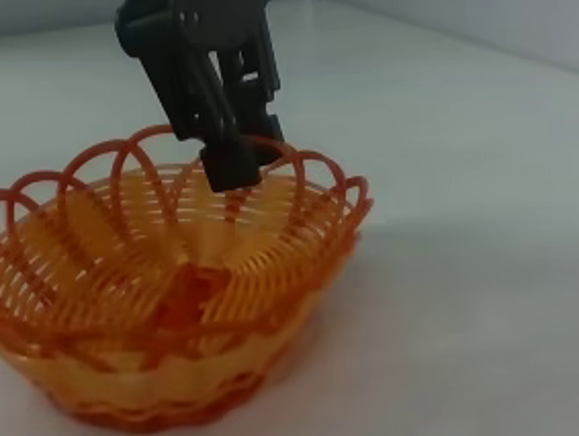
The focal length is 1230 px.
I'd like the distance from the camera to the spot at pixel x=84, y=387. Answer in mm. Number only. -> 351
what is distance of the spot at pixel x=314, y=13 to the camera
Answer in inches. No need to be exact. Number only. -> 35
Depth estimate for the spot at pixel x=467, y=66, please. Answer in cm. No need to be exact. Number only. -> 75
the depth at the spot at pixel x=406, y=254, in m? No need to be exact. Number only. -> 0.48
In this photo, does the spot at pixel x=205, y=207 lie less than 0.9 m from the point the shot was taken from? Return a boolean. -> True
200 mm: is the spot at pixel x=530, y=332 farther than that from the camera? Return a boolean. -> True
